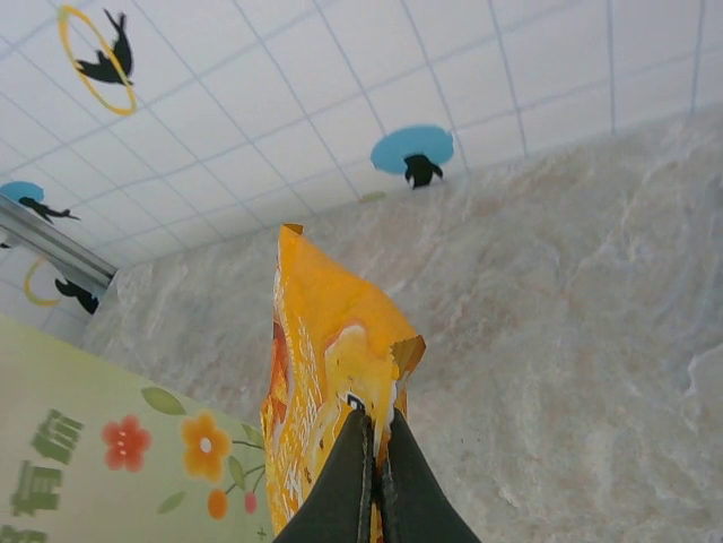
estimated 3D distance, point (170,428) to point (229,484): 2.3 in
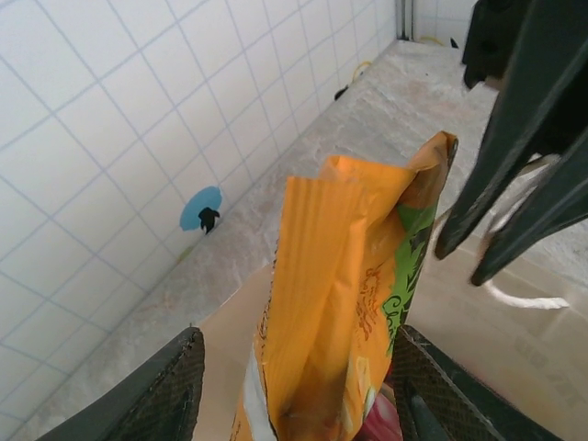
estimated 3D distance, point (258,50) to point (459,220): 21.1 in
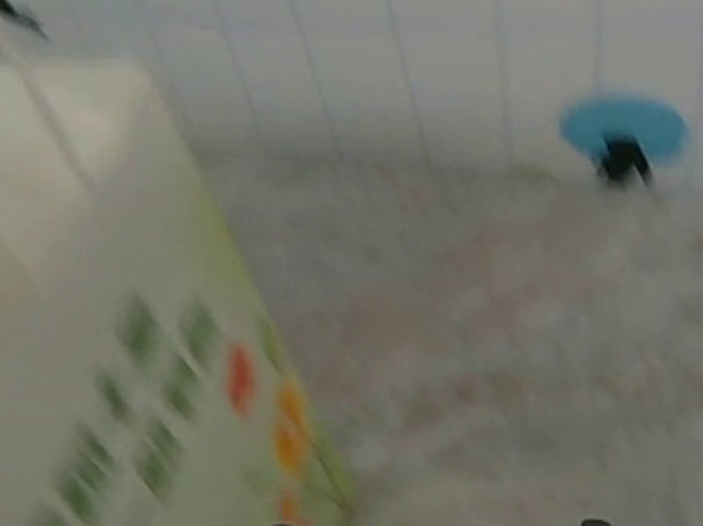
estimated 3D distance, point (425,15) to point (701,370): 11.6 in
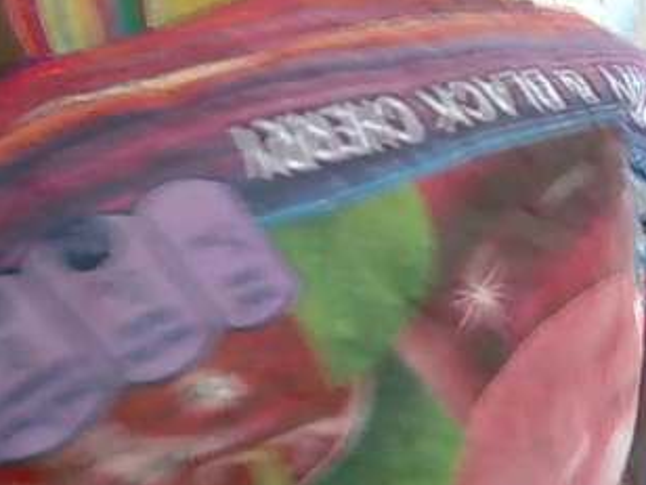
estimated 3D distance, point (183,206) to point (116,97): 0.6 in
